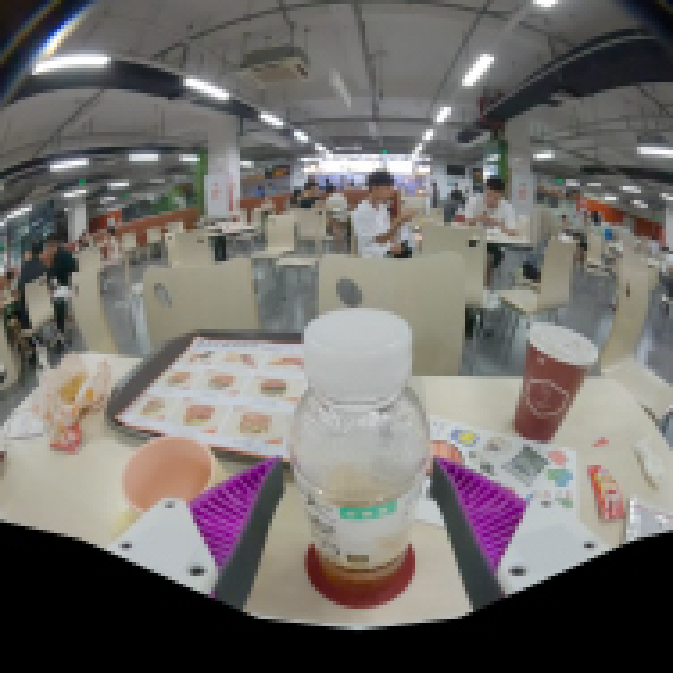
The distance between the lens and the spot at x=395, y=245 is 2.35 m.
The distance between the lens and the spot at x=306, y=170 is 7.18 m.
The distance between the lens and the spot at x=588, y=309 is 2.89 m.
The distance between the lens and the spot at x=284, y=406 is 0.39 m.
